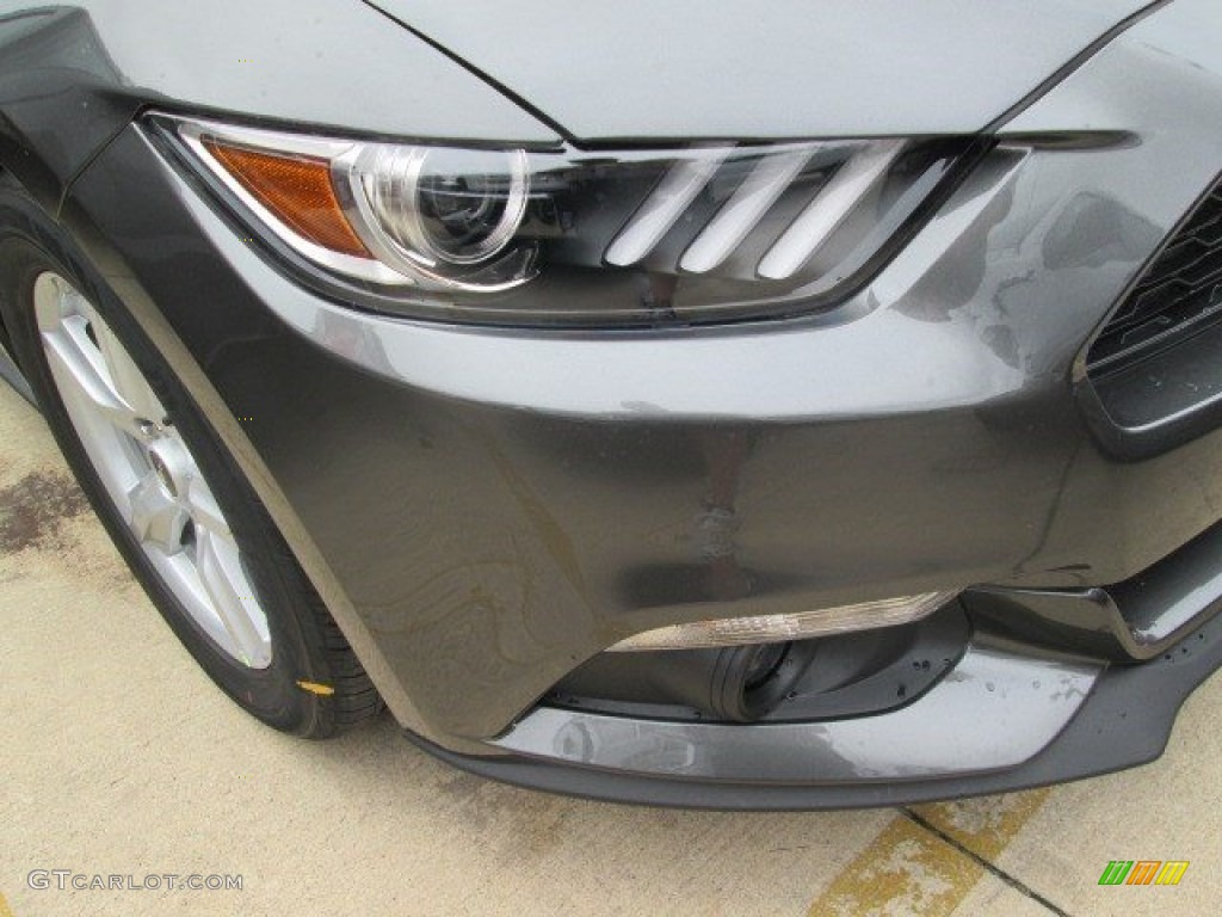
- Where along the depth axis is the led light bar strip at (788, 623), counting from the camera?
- Roughly 1.40 meters.
